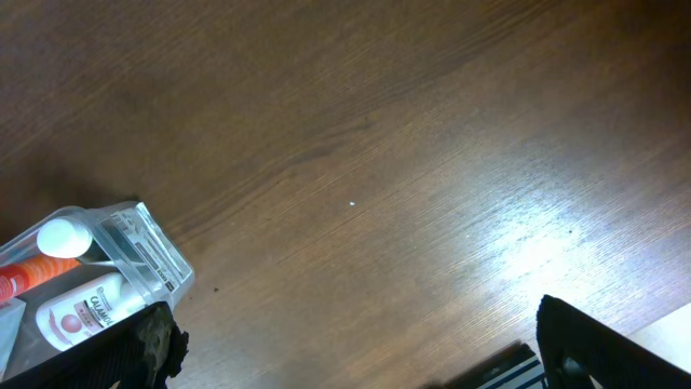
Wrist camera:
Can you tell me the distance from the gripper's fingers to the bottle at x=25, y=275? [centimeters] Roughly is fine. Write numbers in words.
thirty-five centimetres
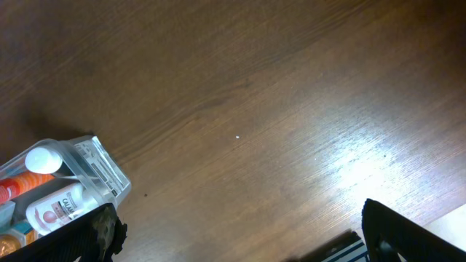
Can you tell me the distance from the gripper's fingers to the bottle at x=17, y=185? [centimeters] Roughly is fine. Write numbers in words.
thirty-five centimetres
